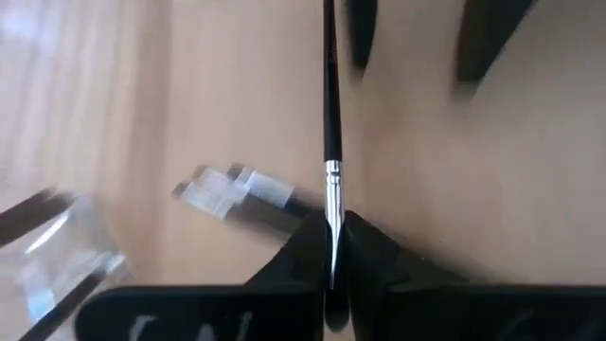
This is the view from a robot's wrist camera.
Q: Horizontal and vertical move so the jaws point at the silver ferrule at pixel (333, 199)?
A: left by 1 millimetre, up by 13 millimetres
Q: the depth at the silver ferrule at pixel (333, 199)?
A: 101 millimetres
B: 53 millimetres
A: A: 101 millimetres
